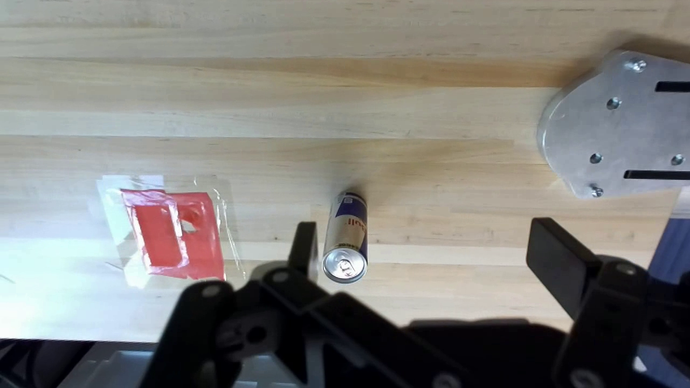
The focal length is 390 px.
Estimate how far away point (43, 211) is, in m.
0.589
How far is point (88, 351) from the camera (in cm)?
134.9
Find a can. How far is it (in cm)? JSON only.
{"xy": [343, 264], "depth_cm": 44.6}
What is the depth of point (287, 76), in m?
0.484
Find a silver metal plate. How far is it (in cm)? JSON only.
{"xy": [614, 124], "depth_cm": 47.5}
